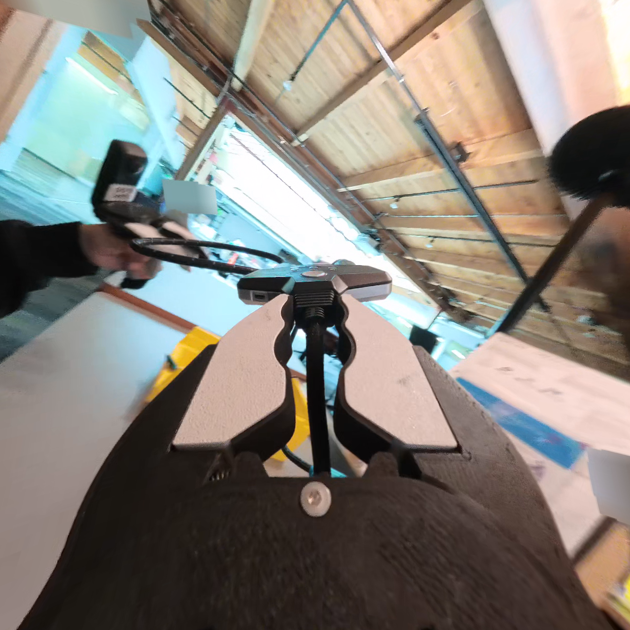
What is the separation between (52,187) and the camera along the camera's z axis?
3.950 metres

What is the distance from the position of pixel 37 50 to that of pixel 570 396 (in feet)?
4.215

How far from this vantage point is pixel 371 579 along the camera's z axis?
0.041 m

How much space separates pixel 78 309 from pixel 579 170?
150.0 centimetres

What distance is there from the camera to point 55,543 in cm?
23.3

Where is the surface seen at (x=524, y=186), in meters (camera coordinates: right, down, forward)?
(2.419, -1.483, 3.051)

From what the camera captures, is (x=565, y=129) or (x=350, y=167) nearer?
(x=565, y=129)

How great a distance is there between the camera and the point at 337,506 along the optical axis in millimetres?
49

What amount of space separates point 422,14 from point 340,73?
1.250 metres

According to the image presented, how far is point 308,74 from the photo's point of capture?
11.443ft

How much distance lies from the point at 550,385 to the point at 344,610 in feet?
2.056

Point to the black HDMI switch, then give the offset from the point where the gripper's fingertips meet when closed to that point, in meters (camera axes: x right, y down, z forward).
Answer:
(315,278), offset (0.000, -0.014, 0.010)

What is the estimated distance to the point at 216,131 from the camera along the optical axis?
14.905 feet

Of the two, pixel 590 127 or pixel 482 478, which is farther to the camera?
pixel 590 127

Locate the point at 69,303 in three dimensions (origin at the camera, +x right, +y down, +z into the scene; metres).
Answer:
(-1.838, -0.085, 1.976)

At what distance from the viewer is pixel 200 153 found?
4.514 metres

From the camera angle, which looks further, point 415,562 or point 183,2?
point 183,2

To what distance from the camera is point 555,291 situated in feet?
14.923
